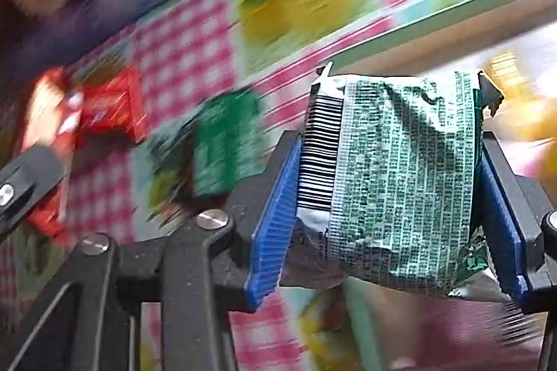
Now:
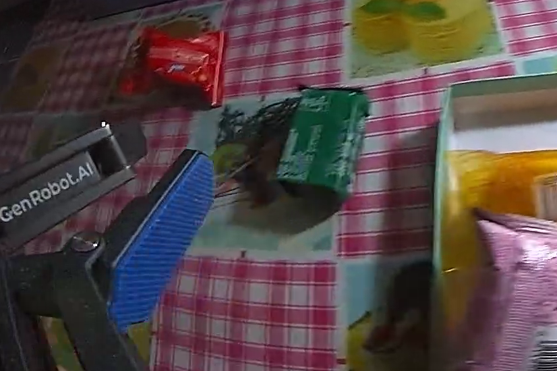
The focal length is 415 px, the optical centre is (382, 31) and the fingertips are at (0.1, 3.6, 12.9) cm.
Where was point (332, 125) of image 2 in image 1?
[230, 131]
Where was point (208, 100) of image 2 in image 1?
[132, 138]
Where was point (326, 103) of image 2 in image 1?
[223, 110]
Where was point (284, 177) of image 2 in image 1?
[202, 192]
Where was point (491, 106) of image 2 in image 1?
[375, 68]
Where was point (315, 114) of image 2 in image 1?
[214, 124]
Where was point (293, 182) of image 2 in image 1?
[211, 194]
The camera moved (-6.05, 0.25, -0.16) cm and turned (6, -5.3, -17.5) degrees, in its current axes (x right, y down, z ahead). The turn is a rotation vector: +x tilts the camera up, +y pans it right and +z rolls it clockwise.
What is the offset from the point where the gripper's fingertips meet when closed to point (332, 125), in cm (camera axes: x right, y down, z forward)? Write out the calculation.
Match in image 1: (230, 131)
Lens distortion: too large to triangulate
Estimated depth ≈ 24.6 cm
Right of the camera = (x - centre x) * depth / focal length = (332 - 382) * 24.6 / 415 = -3.0 cm
Down from the camera = (y - centre y) * depth / focal length = (125 - 31) * 24.6 / 415 = 5.6 cm
Offset = (right, down, depth) - fingertips = (-3.0, 5.6, 24.6) - (0.1, 3.6, 12.9) = (-3.1, 2.0, 11.7) cm
Would closing now pinch that exact spot? no
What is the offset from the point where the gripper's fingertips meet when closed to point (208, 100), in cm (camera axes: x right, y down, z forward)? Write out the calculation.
Match in image 1: (132, 138)
Lens distortion: too large to triangulate
Estimated depth ≈ 30.0 cm
Right of the camera ≈ -13.6 cm
Down from the camera ≈ 5.4 cm
Offset = (right, down, depth) - fingertips = (-13.6, 5.4, 30.0) - (0.1, 3.6, 12.9) = (-13.7, 1.8, 17.1) cm
Would closing now pinch that exact spot? no
